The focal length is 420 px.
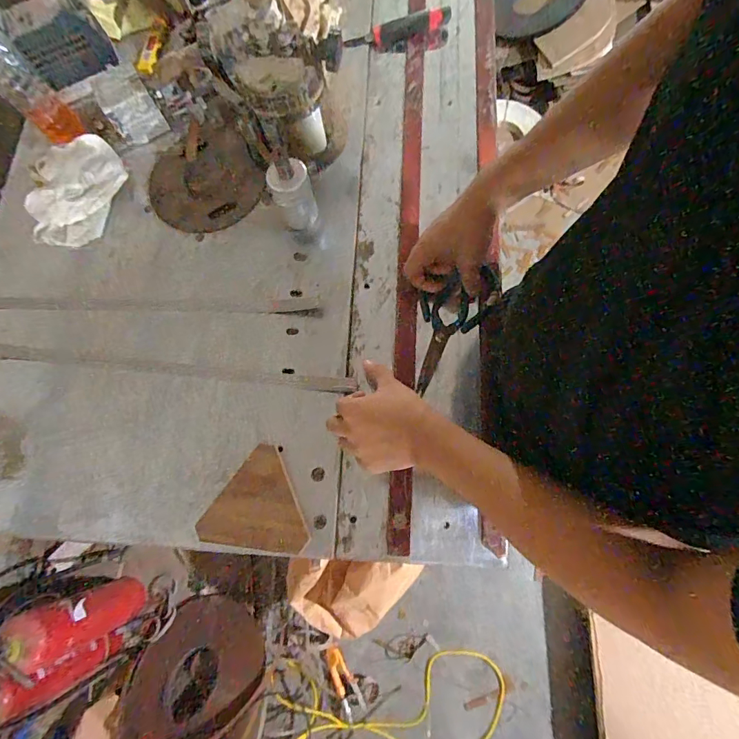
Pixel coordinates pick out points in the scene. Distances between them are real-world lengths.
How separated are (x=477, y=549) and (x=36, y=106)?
92.0cm

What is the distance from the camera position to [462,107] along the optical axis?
0.716 m

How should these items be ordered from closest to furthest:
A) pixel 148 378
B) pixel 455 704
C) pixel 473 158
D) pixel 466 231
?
pixel 466 231
pixel 148 378
pixel 473 158
pixel 455 704

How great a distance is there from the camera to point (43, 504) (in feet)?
1.877

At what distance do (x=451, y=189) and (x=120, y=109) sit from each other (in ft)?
1.737

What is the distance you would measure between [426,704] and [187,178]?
141.6cm

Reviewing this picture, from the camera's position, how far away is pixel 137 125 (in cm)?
68.4

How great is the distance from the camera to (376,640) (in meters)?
1.243

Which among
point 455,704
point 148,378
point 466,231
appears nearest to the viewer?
point 466,231

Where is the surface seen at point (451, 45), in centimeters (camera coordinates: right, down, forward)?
(14.8, -58.1, 76.1)

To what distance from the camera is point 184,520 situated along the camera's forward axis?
22.20 inches

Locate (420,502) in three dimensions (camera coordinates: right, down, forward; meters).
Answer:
(0.066, 0.172, 0.548)

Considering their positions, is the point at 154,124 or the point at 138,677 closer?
the point at 154,124

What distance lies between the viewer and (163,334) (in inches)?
24.86

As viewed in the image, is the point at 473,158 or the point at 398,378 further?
the point at 473,158

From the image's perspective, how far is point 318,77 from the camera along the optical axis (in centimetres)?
58.7

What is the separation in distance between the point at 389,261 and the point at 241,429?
32.7cm

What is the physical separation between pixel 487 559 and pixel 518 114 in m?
1.718

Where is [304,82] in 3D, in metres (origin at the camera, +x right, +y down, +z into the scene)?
(-0.088, -0.387, 0.571)

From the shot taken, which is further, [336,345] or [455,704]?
[455,704]

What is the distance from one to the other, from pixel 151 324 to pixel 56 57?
48.7 centimetres

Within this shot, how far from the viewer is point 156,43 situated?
2.482ft

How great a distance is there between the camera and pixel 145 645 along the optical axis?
4.022 ft
